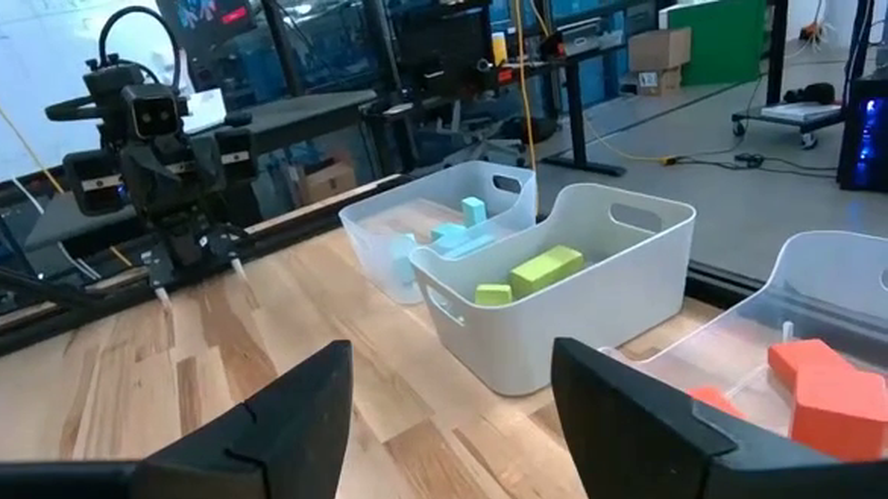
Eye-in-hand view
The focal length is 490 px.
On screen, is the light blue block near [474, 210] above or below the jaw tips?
Above

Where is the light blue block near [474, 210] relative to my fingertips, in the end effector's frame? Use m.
Right: 0.056 meters, down: 0.067 meters and forward: 0.430 meters

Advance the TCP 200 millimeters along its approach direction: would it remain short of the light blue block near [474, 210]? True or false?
True

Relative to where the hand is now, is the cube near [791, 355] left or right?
Right

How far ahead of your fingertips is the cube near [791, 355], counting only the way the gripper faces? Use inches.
About 6.5 inches

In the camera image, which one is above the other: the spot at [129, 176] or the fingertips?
The spot at [129, 176]

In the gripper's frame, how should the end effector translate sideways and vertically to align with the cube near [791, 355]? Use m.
Right: 0.221 meters and down: 0.095 meters

